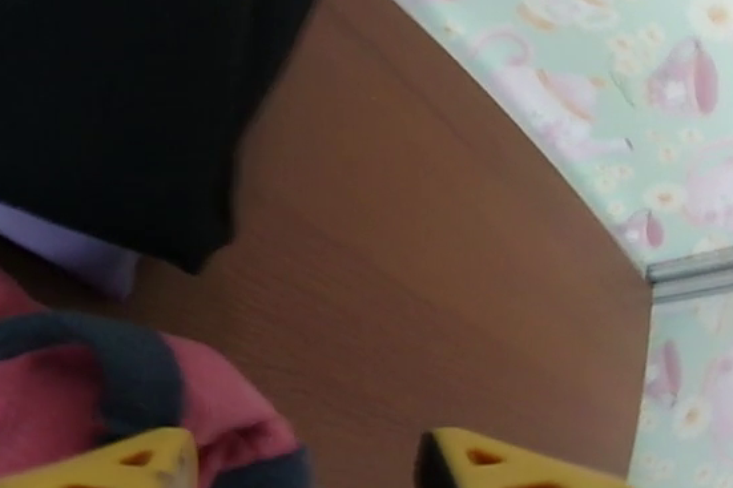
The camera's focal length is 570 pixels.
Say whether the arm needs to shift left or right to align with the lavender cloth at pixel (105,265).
left

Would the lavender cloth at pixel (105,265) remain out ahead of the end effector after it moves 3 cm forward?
Yes.

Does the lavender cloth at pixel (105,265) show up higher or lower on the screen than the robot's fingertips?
Higher.

